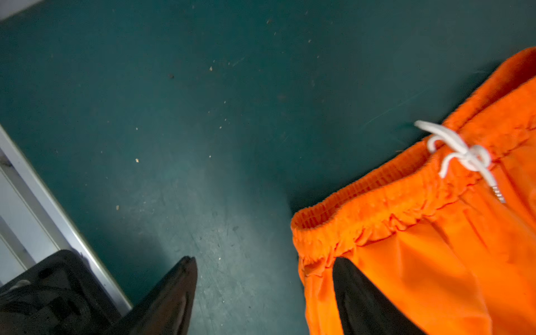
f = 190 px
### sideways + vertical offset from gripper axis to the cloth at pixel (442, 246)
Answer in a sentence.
The gripper should go 15.6 cm right and 4.8 cm down.

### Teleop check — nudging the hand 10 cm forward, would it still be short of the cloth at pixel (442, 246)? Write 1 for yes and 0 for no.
0

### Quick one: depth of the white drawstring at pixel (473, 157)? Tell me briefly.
About 17.5 cm from the camera.

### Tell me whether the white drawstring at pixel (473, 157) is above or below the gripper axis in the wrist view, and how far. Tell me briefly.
About 1.4 cm up.

